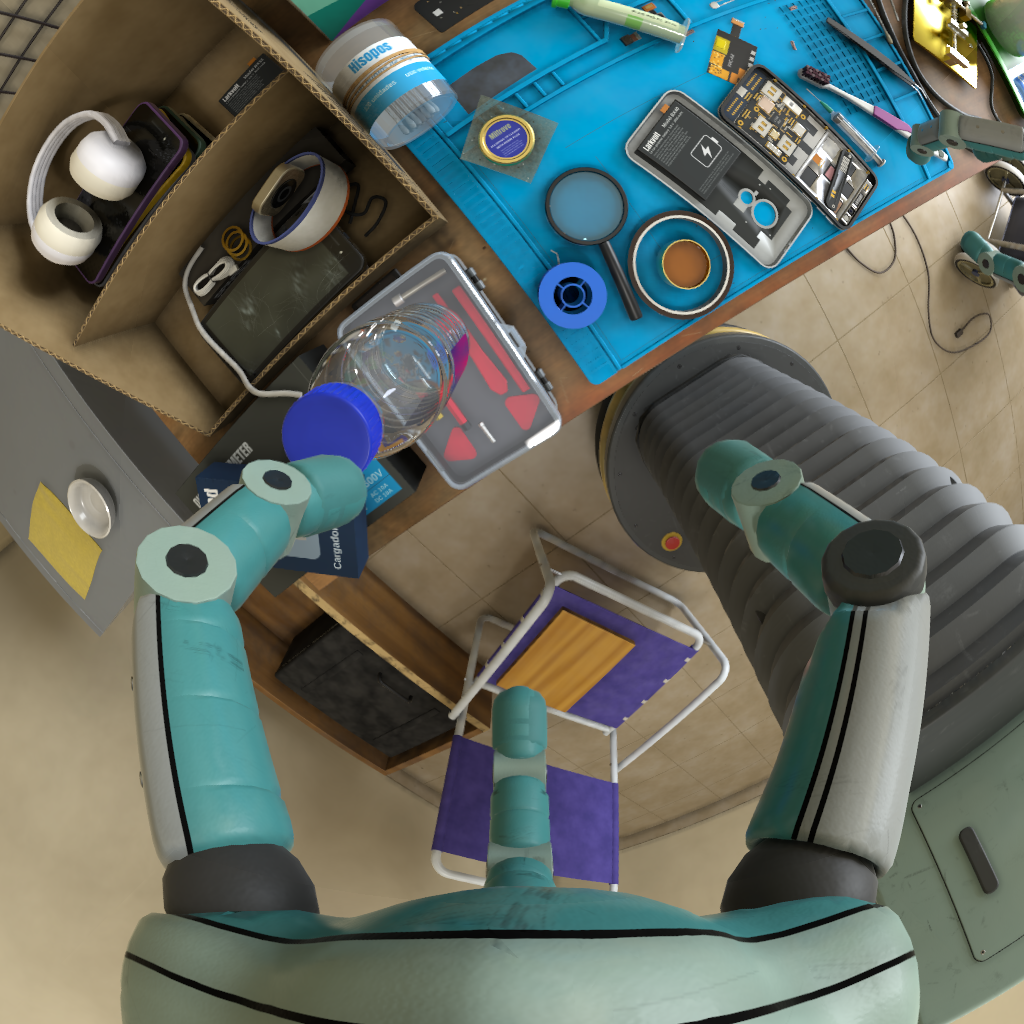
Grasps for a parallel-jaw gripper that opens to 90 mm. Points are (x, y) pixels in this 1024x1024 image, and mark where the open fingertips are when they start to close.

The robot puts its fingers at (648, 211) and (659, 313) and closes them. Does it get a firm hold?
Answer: No

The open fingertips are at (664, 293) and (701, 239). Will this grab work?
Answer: Yes

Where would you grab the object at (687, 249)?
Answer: [[679, 227], [681, 301]]

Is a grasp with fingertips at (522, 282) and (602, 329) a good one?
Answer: Yes

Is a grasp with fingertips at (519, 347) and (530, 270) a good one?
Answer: No

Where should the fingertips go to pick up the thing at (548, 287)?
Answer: [[548, 334], [591, 253]]

